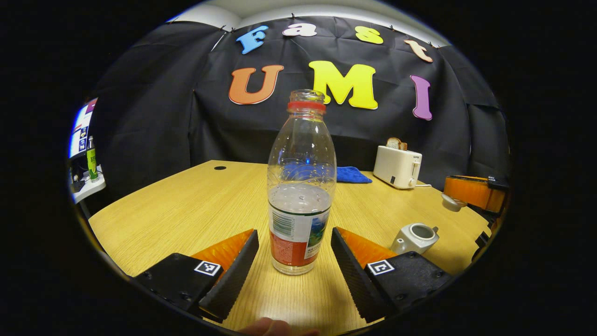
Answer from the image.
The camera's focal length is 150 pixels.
**Give an estimate of the distance between the spot at pixel (209, 155) and the table at (186, 209). Use mm. Reply in plain English.**
The actual distance between the spot at pixel (209, 155) and the table at (186, 209) is close to 567 millimetres.

**Can you tell how much farther the camera is from the table at (186, 209) than from the spot at pixel (281, 143), in mm? Reply in plain English.**
The camera's distance to the table at (186, 209) is greater than its distance to the spot at pixel (281, 143) by 138 millimetres.

**Is it more than 1500 millimetres from the camera to the spot at pixel (209, 155)? Answer yes or no.**
no

**i need the depth for the spot at pixel (225, 159)
Use mm. Reply in plain English.**
The image puts the spot at pixel (225, 159) at a depth of 724 millimetres.

